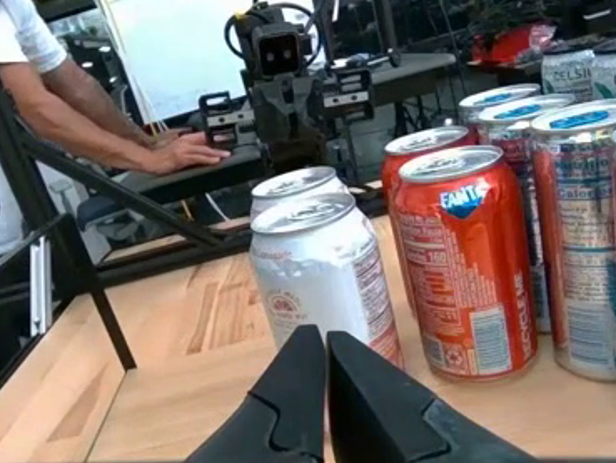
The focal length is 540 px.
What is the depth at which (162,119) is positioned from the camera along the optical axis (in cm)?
323.8

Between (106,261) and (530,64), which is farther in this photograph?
(530,64)

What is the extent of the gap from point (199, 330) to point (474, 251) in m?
0.37

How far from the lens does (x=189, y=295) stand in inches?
26.19

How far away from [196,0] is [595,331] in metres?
3.17

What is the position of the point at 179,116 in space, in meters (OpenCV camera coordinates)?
(-0.774, -0.688, 3.233)

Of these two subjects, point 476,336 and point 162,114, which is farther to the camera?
point 162,114

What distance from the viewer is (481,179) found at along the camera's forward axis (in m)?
0.27

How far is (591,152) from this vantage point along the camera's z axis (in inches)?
9.57

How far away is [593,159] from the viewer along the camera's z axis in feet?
0.80

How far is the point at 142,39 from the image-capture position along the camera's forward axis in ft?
10.18

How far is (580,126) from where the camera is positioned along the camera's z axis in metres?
0.25

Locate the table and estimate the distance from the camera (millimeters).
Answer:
(199, 393), 368 millimeters

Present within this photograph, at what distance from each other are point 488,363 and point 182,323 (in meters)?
0.38

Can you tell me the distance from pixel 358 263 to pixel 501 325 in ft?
0.30

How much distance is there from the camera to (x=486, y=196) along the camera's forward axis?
26.6 centimetres

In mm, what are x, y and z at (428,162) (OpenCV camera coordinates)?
(65, -37, 299)

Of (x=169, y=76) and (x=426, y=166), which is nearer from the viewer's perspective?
(x=426, y=166)
